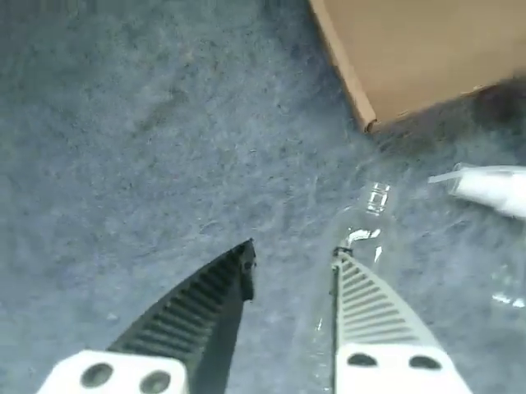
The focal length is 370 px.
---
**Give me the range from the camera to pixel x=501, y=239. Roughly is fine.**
about 197 mm

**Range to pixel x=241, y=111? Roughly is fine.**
about 224 mm

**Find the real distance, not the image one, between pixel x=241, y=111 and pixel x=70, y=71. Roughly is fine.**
about 122 mm

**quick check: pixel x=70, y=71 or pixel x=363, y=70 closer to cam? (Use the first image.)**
pixel x=363, y=70

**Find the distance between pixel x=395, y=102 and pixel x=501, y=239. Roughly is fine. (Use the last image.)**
about 92 mm

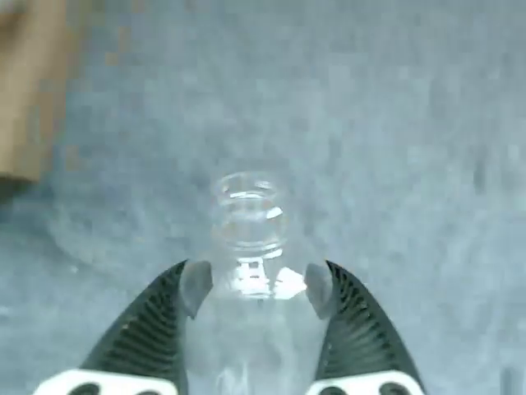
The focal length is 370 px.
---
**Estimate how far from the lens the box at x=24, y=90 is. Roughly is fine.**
about 168 mm

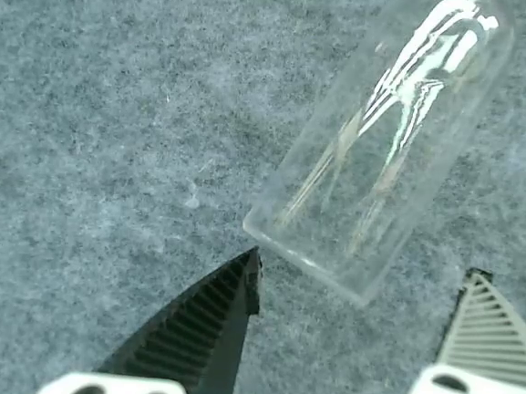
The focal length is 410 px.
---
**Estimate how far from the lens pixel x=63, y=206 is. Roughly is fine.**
about 146 mm

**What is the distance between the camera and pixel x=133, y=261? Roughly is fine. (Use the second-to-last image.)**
about 167 mm

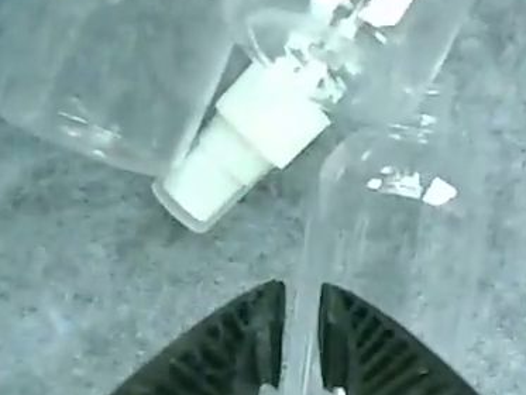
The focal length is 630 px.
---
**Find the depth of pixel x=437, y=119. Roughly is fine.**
about 157 mm

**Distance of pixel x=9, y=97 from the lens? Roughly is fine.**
about 150 mm

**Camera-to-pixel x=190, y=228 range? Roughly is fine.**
about 157 mm

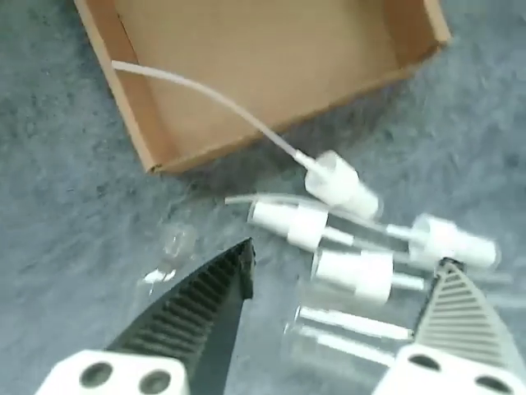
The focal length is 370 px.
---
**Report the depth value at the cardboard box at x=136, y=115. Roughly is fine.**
about 180 mm

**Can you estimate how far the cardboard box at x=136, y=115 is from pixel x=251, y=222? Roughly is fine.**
about 85 mm

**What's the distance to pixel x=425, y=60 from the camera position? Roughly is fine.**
about 181 mm

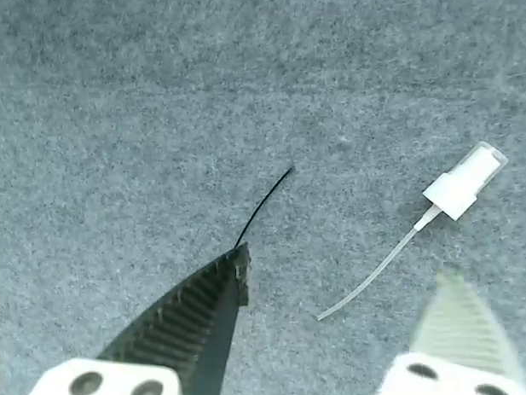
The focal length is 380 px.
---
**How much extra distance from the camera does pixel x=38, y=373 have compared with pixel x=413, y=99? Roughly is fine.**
about 128 mm

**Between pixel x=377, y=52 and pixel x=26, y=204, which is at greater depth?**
pixel x=26, y=204

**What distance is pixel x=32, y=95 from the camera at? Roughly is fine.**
about 300 mm

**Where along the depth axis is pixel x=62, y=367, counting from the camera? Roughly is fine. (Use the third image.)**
about 137 mm

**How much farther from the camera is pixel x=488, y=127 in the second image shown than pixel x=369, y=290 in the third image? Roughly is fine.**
76 mm

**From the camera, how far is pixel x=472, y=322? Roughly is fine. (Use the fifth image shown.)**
about 89 mm

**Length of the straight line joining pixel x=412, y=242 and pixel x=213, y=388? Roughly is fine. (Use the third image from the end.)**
about 80 mm

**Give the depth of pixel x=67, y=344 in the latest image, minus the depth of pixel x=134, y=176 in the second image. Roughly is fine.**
162 mm

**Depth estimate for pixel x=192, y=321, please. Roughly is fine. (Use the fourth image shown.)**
about 161 mm

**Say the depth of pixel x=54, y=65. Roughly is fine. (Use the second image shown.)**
about 172 mm

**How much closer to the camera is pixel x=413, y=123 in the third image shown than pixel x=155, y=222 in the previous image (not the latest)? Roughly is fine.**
82 mm

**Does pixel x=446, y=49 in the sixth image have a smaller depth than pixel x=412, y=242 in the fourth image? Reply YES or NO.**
NO

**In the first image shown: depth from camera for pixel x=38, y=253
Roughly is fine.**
about 269 mm

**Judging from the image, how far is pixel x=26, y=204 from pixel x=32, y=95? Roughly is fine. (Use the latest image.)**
about 90 mm

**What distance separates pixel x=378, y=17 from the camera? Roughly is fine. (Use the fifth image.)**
about 205 mm

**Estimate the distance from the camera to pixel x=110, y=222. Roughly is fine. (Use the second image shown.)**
about 167 mm

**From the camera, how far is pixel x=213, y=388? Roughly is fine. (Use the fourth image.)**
about 97 mm

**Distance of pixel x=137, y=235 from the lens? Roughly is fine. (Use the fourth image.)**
about 156 mm

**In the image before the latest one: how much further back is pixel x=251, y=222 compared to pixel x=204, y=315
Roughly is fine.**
about 120 mm

